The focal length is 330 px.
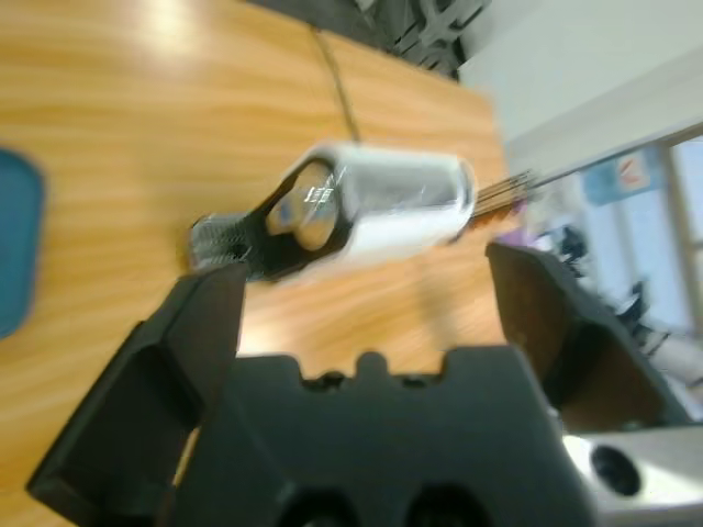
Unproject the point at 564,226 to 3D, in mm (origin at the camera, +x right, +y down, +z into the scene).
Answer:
(1458, -413, 2311)

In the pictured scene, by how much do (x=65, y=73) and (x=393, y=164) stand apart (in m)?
0.347

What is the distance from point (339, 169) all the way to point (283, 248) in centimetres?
12.4

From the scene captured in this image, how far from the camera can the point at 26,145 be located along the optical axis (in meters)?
0.292

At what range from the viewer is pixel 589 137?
195.0 cm

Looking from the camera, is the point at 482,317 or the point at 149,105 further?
the point at 482,317

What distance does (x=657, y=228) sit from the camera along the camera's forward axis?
2.017 meters

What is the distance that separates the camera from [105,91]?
34.1cm

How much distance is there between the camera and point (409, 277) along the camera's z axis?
0.631 meters

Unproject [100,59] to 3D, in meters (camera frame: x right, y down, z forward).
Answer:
(-0.279, -0.243, 0.341)

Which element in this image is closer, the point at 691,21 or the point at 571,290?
the point at 571,290

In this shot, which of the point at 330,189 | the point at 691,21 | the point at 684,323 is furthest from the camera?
the point at 684,323

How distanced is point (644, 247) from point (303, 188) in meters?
2.612

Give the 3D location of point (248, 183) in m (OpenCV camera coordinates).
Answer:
(-0.148, -0.135, 0.437)

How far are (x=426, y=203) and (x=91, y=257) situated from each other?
0.335 m

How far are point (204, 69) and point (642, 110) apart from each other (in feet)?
7.601

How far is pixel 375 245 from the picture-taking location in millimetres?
306

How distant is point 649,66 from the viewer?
65.91 inches

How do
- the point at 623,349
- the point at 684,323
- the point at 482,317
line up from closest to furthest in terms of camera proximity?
1. the point at 623,349
2. the point at 482,317
3. the point at 684,323

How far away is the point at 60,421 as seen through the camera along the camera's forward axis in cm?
28.2

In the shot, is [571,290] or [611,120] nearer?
[571,290]

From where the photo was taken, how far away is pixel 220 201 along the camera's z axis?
40.7 centimetres

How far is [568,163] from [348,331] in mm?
2216
